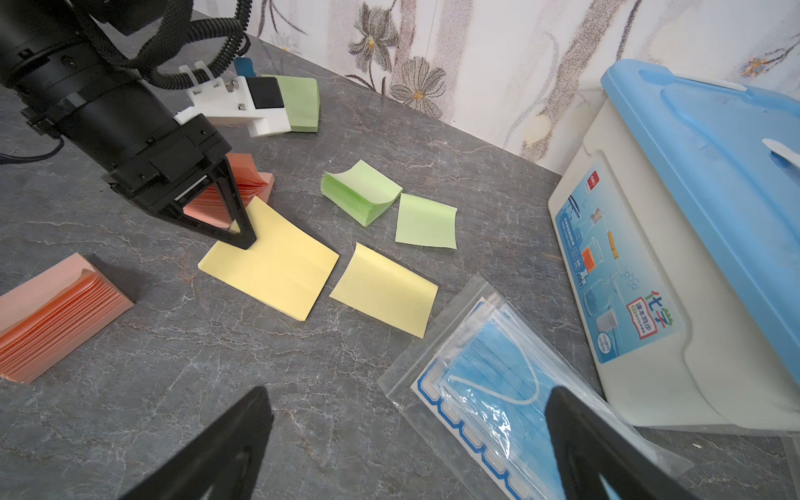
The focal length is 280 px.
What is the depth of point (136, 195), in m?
0.200
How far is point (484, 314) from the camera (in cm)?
30.8
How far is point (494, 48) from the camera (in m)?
0.418
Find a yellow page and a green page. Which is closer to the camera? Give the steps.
Yellow page: pixel (271, 264), depth ≈ 29.5 cm
Green page: pixel (426, 221), depth ≈ 38.0 cm
Comparison: 29.5 < 38.0
Answer: yellow page
